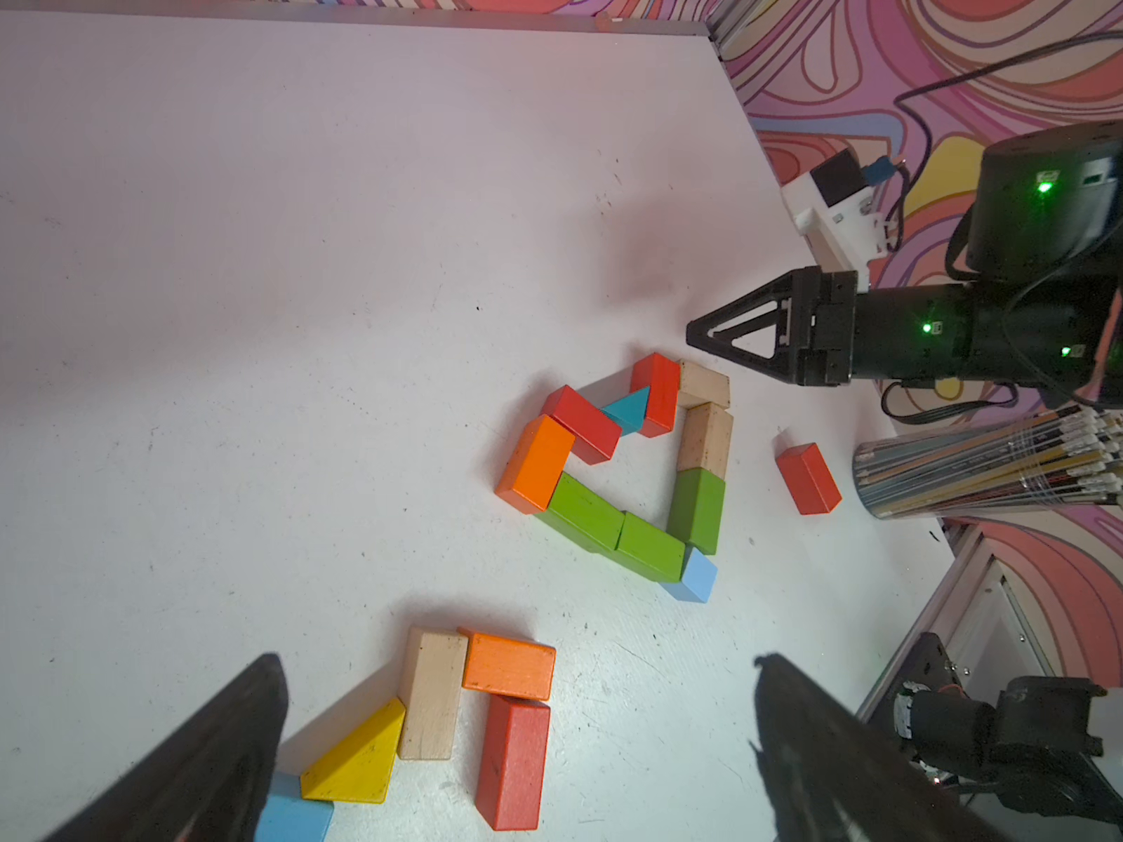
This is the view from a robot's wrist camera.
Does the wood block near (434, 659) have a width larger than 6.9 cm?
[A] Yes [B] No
B
